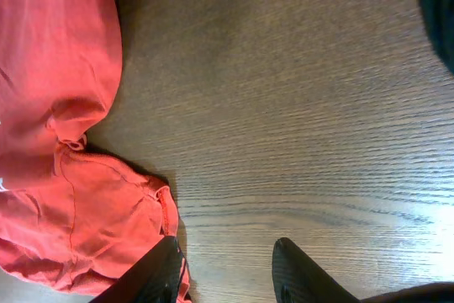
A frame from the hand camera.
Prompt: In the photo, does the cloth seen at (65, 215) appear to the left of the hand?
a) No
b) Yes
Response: b

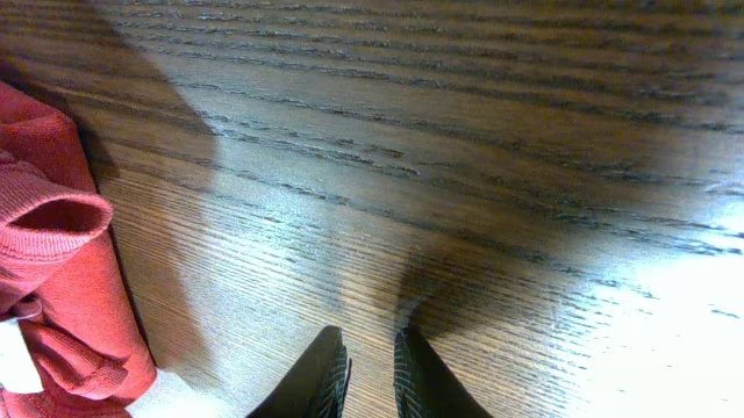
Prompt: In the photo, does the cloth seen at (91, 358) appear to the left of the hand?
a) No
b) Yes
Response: b

